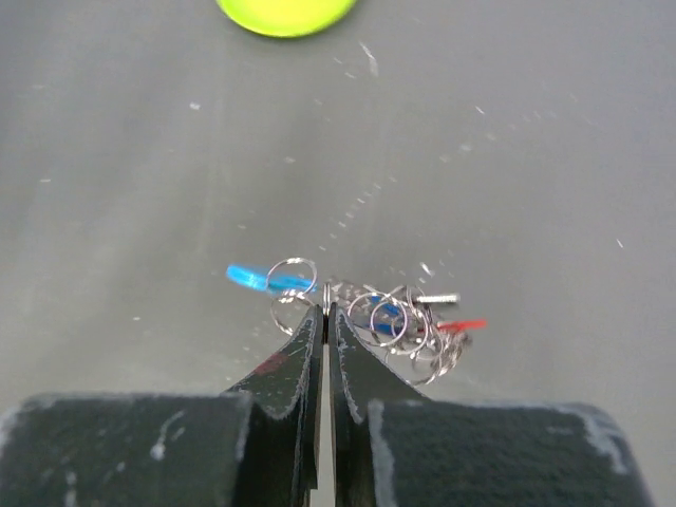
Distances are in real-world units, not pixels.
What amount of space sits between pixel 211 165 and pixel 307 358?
1.105 feet

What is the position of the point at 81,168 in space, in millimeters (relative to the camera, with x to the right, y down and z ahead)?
(-250, -86, 400)

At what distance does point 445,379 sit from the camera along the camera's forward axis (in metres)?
0.34

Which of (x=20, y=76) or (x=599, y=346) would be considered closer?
(x=599, y=346)

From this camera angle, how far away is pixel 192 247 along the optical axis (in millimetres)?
376

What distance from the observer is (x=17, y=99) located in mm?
421

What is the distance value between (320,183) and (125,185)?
188 millimetres

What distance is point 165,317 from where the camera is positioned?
0.36 metres

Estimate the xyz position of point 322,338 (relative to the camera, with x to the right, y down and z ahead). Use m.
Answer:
(-0.004, 0.023, 0.119)

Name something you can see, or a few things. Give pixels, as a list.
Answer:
- keyring (364,311)

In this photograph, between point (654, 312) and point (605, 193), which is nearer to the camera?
point (654, 312)

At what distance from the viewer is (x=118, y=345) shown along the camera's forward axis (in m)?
0.36

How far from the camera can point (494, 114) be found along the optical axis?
0.39m

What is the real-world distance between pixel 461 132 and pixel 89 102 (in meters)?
0.37

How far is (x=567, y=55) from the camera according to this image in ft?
1.33

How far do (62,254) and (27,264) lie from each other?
3.4cm

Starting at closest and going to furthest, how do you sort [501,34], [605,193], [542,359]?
[542,359], [605,193], [501,34]

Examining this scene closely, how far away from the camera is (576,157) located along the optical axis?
1.250 feet
